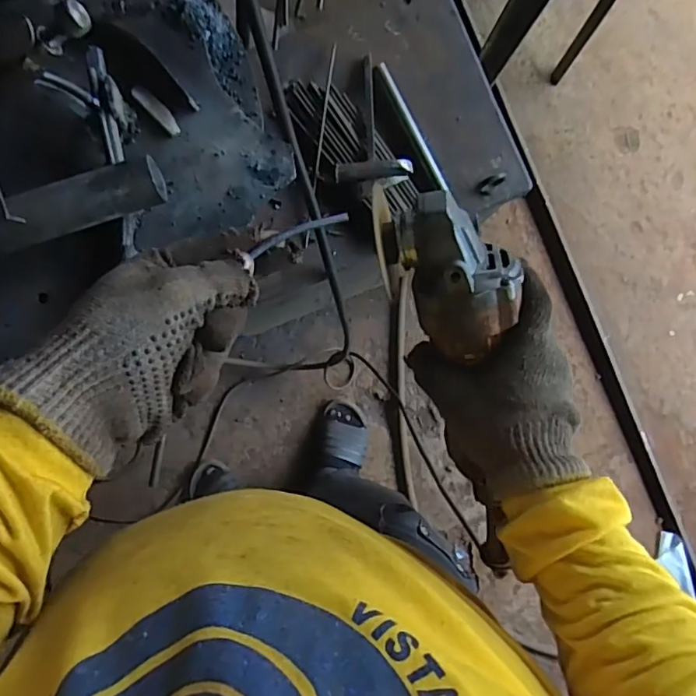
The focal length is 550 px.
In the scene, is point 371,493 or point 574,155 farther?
point 574,155

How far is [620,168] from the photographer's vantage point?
1333 millimetres

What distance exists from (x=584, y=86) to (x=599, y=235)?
0.362m

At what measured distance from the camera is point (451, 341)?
0.387 meters

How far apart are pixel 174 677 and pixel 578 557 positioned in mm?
237

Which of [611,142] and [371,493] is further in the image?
[611,142]

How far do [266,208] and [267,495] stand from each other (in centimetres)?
47.9

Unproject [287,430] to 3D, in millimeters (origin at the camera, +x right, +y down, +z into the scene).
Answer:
(-135, 184, 1236)

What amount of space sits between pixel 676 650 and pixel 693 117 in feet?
4.918

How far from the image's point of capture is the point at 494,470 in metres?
0.368

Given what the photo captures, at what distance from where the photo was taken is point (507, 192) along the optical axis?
0.740 m

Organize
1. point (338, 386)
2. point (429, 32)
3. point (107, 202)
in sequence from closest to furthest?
point (107, 202)
point (429, 32)
point (338, 386)

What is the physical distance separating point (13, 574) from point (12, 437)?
0.060m

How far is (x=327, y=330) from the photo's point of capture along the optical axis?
48.57 inches

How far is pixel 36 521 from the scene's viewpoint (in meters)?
0.246

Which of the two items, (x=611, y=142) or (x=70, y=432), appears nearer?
(x=70, y=432)

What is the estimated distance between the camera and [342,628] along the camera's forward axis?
0.229 m

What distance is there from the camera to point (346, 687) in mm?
205

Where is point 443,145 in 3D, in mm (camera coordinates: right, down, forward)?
(128, -271, 741)

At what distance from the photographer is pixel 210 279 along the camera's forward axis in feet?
0.950

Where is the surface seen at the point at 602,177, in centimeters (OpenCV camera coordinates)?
(60.9, -40.9, 132.2)

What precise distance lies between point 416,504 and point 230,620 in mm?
1043

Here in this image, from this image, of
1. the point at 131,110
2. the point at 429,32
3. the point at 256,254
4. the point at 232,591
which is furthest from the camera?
the point at 429,32
